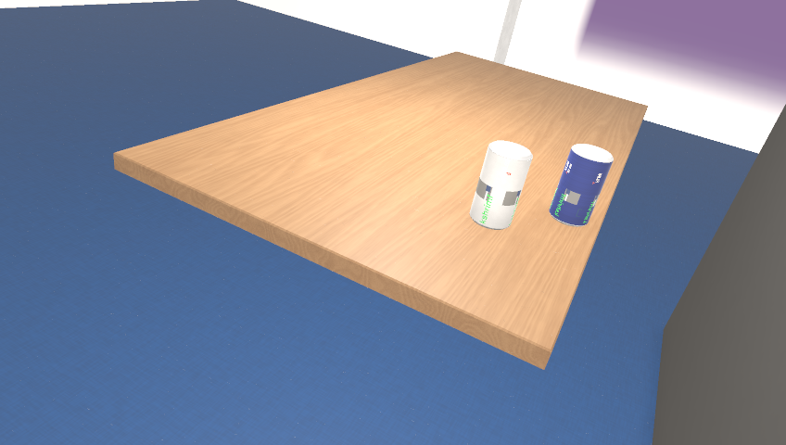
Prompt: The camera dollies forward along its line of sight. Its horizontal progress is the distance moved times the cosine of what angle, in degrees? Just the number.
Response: 29

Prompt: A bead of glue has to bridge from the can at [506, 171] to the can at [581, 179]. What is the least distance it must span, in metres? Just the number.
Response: 0.087

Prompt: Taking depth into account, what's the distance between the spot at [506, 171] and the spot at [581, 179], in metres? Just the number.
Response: 0.148

